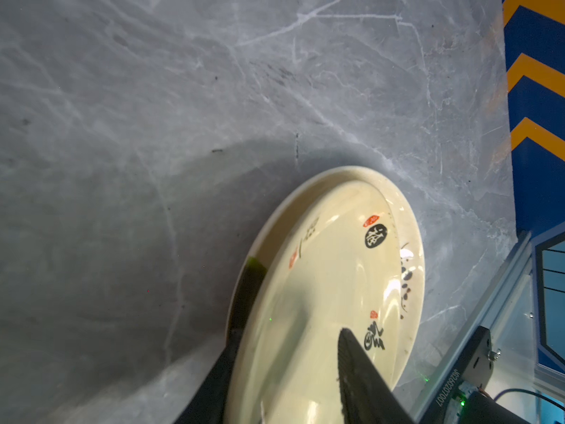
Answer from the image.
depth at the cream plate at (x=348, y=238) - 13.0 cm
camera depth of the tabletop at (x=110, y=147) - 9.0 cm
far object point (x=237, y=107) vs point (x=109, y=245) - Point (x=237, y=107)
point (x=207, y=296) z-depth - 11.2 cm
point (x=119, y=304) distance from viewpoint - 9.5 cm
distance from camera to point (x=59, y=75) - 8.2 cm
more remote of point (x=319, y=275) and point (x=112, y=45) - Point (x=319, y=275)
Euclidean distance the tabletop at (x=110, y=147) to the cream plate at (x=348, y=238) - 11.3 cm
